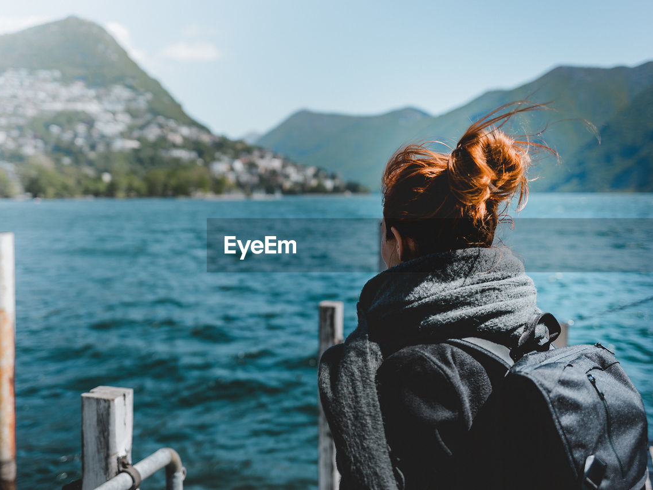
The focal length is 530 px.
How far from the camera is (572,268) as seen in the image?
1146 inches

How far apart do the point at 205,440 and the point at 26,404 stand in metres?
4.31

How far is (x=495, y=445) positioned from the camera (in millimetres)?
1311

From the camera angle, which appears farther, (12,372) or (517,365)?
(12,372)

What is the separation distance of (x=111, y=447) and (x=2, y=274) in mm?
3426

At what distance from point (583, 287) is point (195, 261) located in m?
22.8

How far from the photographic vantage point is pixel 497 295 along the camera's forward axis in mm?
1415

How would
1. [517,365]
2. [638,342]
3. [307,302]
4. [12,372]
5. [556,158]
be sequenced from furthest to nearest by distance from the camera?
[307,302] > [638,342] > [12,372] > [556,158] > [517,365]

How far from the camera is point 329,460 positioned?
4.77 metres

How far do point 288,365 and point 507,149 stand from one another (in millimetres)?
11859

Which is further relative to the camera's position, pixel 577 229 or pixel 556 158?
pixel 577 229

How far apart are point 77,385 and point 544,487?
12.4 metres

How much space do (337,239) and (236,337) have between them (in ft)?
111

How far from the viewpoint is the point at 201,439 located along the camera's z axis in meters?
9.04

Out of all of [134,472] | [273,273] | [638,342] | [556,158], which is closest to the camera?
[556,158]

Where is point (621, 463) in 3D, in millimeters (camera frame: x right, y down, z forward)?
(763, 566, 1391)

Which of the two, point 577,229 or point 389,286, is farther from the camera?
point 577,229

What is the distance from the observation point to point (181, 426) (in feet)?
31.4

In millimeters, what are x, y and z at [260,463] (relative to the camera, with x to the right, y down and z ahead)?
(-1013, 3339, 8131)

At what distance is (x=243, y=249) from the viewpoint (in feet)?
21.3

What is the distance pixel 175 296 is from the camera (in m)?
22.9

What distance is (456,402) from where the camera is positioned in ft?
4.23

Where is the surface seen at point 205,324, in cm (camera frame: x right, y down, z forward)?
(-400, 262, 1759)
